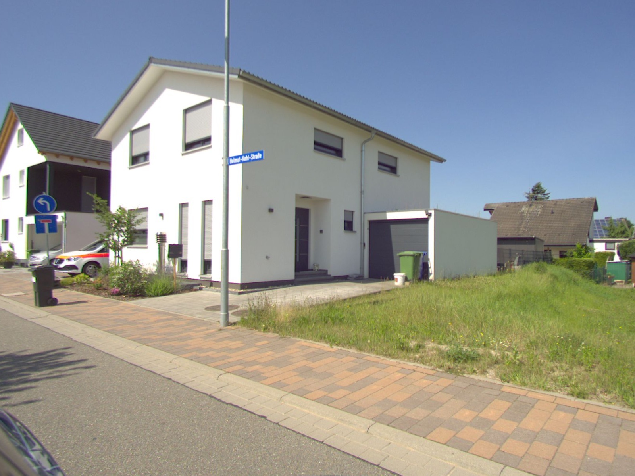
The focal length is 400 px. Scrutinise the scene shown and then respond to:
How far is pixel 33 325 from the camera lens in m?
7.57

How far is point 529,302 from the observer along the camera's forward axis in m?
12.0

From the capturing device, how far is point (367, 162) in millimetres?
15706

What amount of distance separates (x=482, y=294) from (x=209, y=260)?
808 cm

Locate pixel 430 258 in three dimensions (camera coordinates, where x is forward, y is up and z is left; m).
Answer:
(13.45, -0.67, -3.89)

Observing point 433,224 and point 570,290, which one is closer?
point 433,224

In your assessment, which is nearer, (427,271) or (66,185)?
(427,271)

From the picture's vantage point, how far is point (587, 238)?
4326cm

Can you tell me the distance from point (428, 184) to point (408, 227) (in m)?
6.41

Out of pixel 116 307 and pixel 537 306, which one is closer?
pixel 116 307

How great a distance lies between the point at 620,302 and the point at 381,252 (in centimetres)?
1143

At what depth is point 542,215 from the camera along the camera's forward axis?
164 ft

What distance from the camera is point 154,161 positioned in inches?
569

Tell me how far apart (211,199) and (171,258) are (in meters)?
2.89

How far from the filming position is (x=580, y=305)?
16.0m

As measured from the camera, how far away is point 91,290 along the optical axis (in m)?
12.5

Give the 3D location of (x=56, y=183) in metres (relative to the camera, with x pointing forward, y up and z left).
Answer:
(25.74, 3.38, 16.47)

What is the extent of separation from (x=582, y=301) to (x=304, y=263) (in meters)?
12.5

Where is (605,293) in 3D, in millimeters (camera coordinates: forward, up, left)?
(20574, -2892, -15430)

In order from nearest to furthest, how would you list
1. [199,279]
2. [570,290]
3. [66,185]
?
1. [199,279]
2. [570,290]
3. [66,185]

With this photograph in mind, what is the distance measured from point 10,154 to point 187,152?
21.2 meters

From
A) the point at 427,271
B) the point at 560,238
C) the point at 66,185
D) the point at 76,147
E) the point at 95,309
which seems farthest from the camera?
the point at 560,238

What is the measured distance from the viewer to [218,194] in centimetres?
1172
